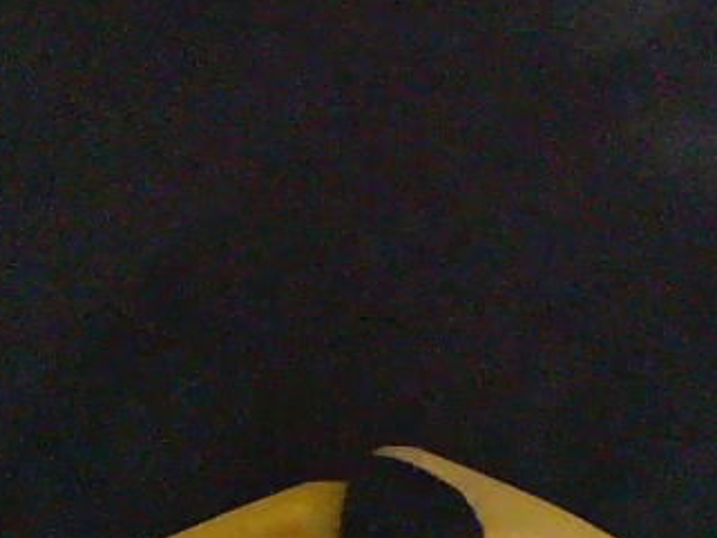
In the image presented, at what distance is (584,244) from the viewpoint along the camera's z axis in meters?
0.10

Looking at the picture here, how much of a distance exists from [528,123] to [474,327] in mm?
26

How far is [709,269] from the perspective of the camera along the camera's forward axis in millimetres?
106

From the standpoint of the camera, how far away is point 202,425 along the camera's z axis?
115mm

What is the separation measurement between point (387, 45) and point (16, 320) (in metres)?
0.06

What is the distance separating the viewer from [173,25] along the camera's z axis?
0.314 feet

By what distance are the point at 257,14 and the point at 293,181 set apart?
0.78 inches

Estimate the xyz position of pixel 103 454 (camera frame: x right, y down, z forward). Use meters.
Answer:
(-0.033, 0.024, 0.117)

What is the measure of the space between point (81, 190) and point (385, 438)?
4.9 centimetres

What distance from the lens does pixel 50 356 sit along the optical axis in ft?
0.37

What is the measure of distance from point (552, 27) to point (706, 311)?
40mm

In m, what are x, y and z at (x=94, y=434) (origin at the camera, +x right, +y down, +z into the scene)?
(-0.034, 0.021, 0.116)

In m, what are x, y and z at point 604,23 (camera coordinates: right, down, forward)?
(0.027, -0.027, 0.096)

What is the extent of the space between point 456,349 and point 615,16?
44mm

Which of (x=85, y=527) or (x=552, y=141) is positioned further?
(x=85, y=527)

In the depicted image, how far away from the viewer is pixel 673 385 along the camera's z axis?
11.2 centimetres

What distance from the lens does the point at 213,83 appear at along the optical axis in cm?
9.8

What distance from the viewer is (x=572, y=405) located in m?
0.11

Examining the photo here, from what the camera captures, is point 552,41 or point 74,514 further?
point 74,514

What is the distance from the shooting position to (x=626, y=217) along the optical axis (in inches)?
4.09
